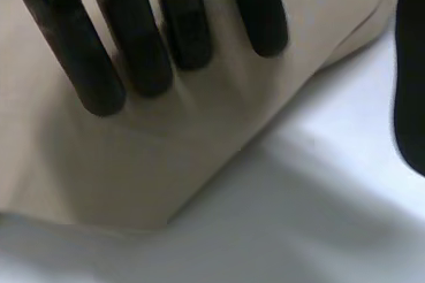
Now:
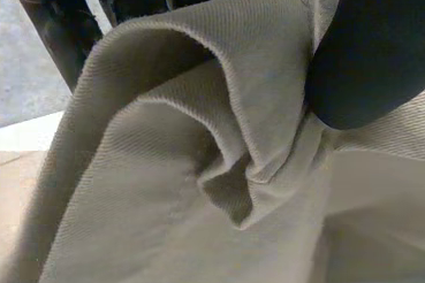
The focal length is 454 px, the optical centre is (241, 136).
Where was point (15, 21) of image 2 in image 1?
out of view
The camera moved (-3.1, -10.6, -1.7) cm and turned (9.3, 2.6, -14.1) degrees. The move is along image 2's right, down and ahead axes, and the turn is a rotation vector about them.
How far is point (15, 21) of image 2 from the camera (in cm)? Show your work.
In image 1: out of view, so can't triangulate
Estimated depth ≈ 61.2 cm
